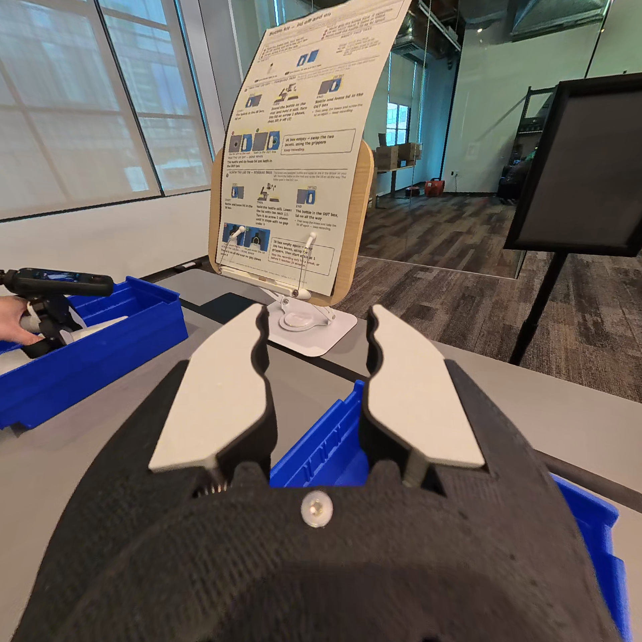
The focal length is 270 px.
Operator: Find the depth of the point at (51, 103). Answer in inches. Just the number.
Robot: 82.4
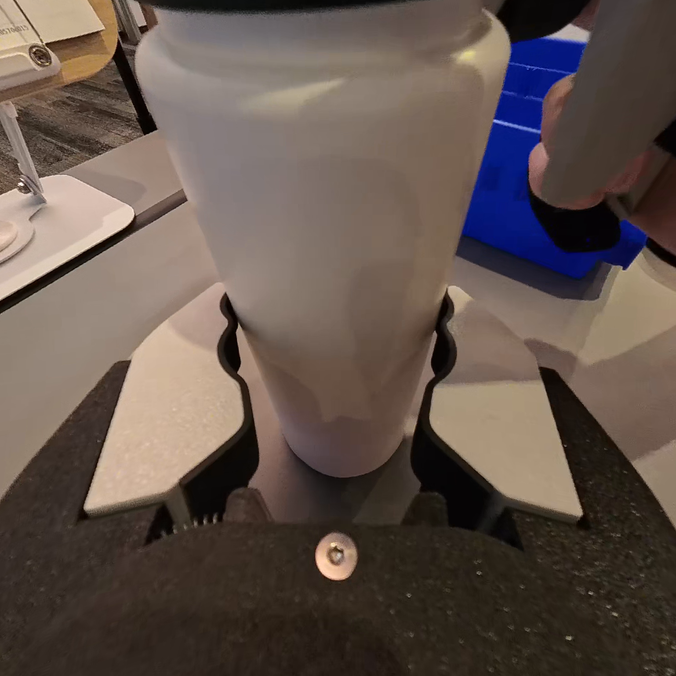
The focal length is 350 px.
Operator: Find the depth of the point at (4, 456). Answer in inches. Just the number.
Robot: 8.2
